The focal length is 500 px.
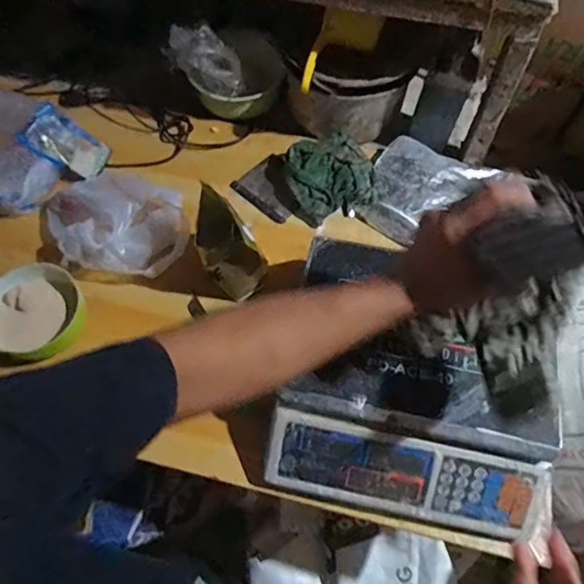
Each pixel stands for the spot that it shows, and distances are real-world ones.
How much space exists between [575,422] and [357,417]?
33.4 centimetres

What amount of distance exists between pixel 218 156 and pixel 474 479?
0.653m

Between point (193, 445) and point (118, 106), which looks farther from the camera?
point (118, 106)

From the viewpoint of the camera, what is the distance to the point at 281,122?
0.942 meters

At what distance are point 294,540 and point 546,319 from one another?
0.678 metres

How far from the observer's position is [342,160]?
0.831 metres

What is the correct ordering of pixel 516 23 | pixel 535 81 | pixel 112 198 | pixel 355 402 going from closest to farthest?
1. pixel 355 402
2. pixel 516 23
3. pixel 112 198
4. pixel 535 81

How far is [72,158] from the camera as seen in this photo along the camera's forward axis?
2.732ft

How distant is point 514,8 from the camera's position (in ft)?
2.110

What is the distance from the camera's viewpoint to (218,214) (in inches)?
25.29

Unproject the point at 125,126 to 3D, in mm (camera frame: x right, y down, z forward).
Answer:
(-310, -307, 922)

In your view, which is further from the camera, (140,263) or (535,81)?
(535,81)

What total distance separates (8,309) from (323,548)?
673 mm

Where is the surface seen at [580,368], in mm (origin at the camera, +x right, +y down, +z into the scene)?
(410, 109, 725)

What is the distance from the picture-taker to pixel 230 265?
701mm

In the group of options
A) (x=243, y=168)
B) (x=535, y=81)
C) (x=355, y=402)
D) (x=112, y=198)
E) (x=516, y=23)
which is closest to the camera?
(x=355, y=402)

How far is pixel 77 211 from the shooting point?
78.3 centimetres

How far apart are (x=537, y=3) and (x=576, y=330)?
454mm

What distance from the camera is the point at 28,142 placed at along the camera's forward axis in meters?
0.793

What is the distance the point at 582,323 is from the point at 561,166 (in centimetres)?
75.2

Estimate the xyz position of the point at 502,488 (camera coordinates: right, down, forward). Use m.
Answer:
(0.242, 0.225, 0.588)

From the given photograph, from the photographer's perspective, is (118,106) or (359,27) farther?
(118,106)

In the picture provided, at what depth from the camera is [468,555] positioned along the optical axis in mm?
1162
